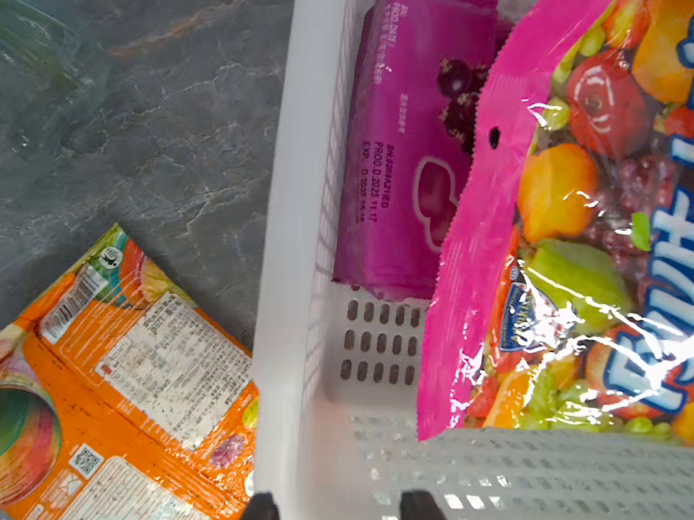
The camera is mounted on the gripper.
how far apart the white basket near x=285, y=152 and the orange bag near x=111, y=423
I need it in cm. Approx. 14.8 centimetres
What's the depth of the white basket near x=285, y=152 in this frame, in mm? Approx. 147 millimetres
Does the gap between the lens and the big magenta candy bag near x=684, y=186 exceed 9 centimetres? Yes
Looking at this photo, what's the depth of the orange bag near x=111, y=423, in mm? Approx. 200 millimetres
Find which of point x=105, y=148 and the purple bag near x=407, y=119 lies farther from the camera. Point x=105, y=148
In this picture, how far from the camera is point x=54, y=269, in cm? Approx. 22.4 centimetres
